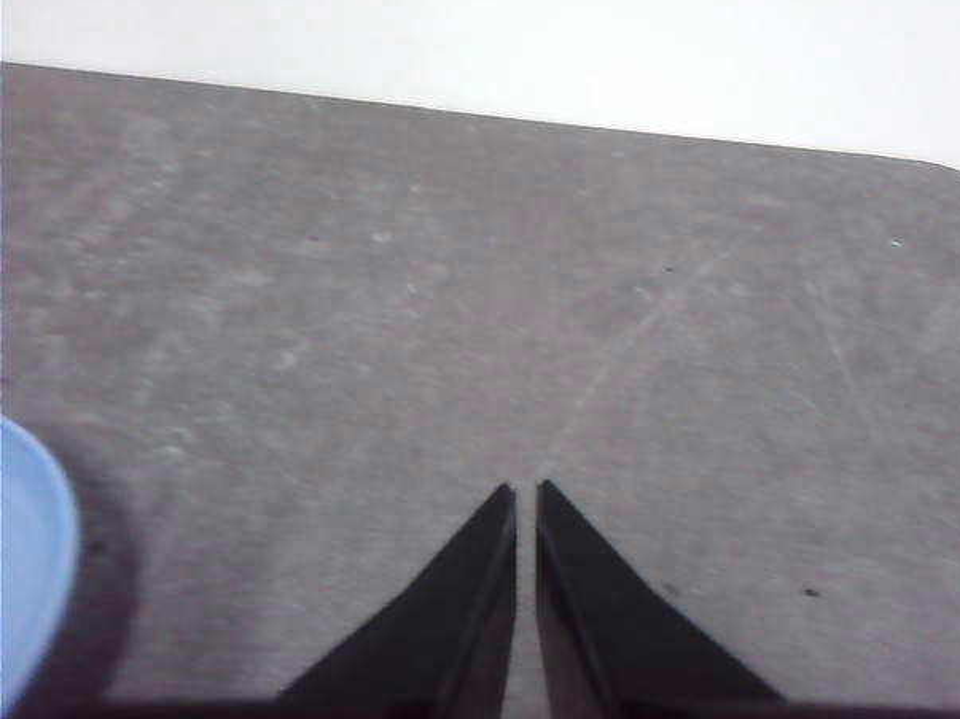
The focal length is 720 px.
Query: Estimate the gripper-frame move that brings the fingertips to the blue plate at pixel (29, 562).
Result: 157 millimetres left, 77 millimetres down, 82 millimetres forward
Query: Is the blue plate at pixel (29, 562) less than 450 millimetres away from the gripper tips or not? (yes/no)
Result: yes
